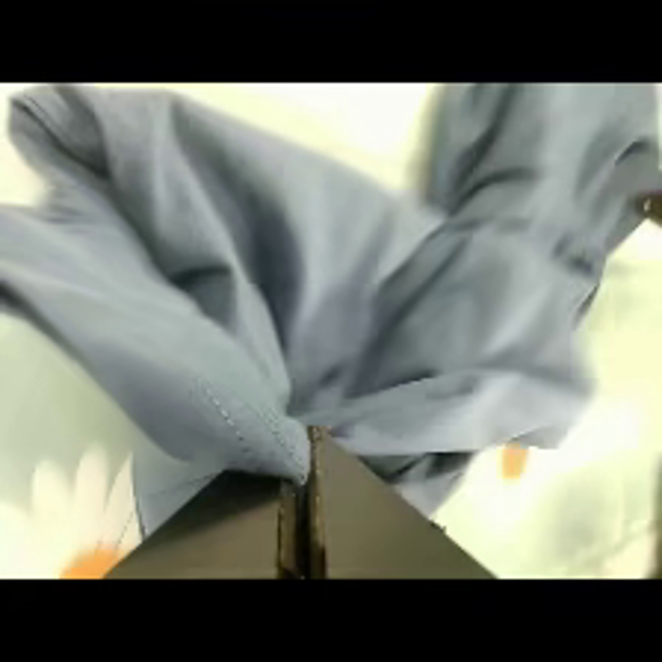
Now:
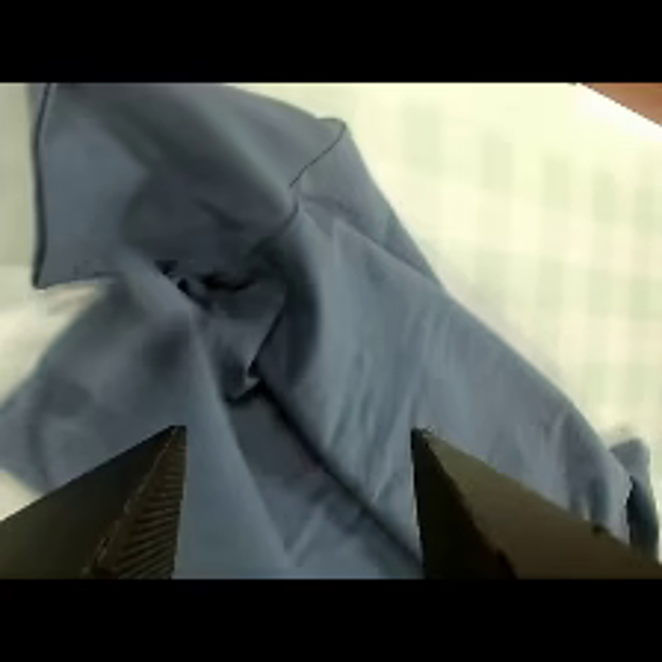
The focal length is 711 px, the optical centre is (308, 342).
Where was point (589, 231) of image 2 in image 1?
out of view
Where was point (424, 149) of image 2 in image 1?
out of view
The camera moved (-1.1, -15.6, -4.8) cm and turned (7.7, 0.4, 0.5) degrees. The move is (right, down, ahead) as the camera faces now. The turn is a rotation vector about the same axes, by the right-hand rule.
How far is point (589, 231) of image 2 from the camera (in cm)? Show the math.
Same point in image 1: out of view, so can't triangulate
Estimated depth: about 55.7 cm
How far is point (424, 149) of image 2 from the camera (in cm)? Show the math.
Same point in image 1: out of view, so can't triangulate
Estimated depth: about 42.3 cm
